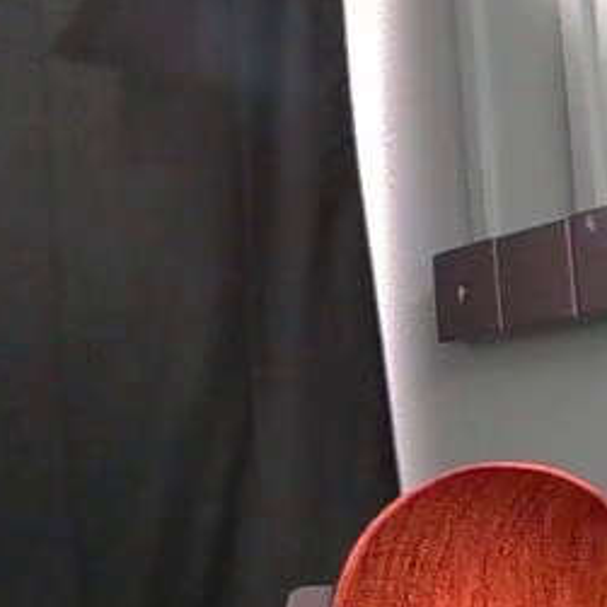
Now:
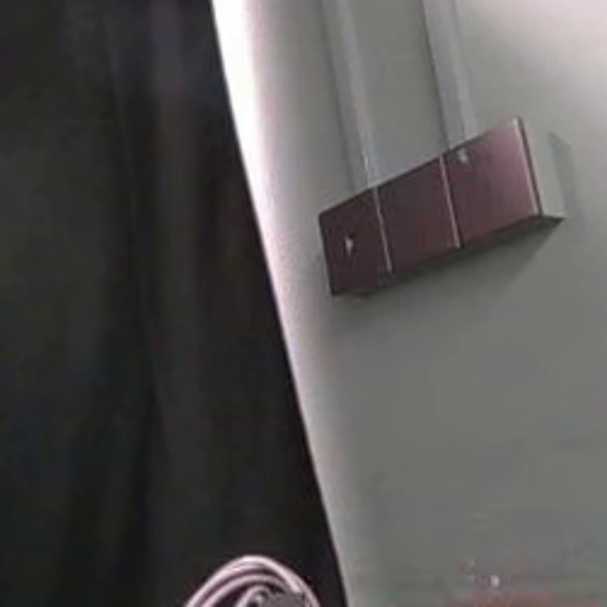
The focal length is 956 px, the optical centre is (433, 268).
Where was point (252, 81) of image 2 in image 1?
[378, 103]
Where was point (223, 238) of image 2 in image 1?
[334, 266]
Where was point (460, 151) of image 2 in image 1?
[588, 217]
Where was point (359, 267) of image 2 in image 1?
[469, 317]
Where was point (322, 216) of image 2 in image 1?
[437, 258]
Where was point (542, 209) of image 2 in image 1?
out of view
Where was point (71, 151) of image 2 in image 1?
[191, 168]
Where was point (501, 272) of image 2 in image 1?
out of view
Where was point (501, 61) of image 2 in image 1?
out of view
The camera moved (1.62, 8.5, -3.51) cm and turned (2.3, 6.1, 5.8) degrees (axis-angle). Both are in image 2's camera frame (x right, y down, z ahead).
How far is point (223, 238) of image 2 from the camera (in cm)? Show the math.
In image 1: (334, 266)
Lens distortion: small
With the camera's turn undone = (334, 266) rotated by (-2.3, -6.1, -5.8) degrees = (232, 320)
Shift in y = 320 - 238 = 82 px
Pixels from centre = 320 - 268 = 52 px
Depth = (focal length * move down - pixels from centre * move ahead) / shift = (956 * 8.5 - 52 * (-3.51)) / 82 = (8126 - (-182.52)) / 82 = 8308.52 / 82 = 101.3 cm
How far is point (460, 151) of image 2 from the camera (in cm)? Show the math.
In image 1: (588, 217)
Lens distortion: small
With the camera's turn undone = (588, 217) rotated by (-2.3, -6.1, -5.8) degrees = (481, 246)
Shift in y = 246 - 151 = 95 px
Pixels from centre = 246 - 268 = -22 px
Depth = (focal length * move down - pixels from centre * move ahead) / shift = (956 * 8.5 - (-22) * (-3.51)) / 95 = (8126 - 77.22) / 95 = 8048.78 / 95 = 84.7 cm
